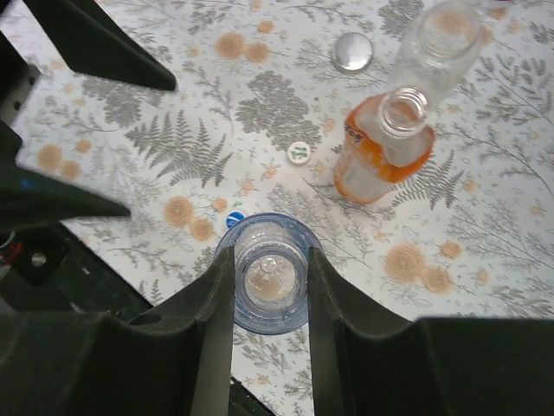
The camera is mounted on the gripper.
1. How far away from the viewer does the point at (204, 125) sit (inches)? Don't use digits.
eighteen inches
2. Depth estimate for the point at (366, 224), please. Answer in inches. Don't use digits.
sixteen inches
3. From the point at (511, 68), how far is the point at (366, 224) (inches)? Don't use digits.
ten inches
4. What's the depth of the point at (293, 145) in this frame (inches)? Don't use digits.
seventeen inches
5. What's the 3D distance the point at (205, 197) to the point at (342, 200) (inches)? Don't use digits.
seven inches
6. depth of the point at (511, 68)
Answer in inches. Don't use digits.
sixteen inches
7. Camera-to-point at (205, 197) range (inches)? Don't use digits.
seventeen inches
